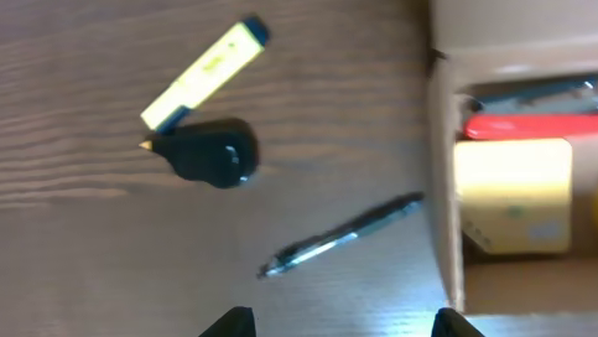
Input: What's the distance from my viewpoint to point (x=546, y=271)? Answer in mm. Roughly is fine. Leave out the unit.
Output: 248
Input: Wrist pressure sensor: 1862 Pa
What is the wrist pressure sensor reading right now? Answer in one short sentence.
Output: The wrist pressure sensor reads 1862 Pa.
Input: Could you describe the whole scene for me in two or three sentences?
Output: A few small items lie on a wood-grained surface, including a dark pen-like object, a rounded black object with a pointed tip, and a pale yellow stick with dark ends. On the right is an open box holding a red item, a yellow item and other things. Two dark tips poke in at the bottom edge, probably the gripper's fingers.
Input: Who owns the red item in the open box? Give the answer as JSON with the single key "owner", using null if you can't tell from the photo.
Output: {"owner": null}
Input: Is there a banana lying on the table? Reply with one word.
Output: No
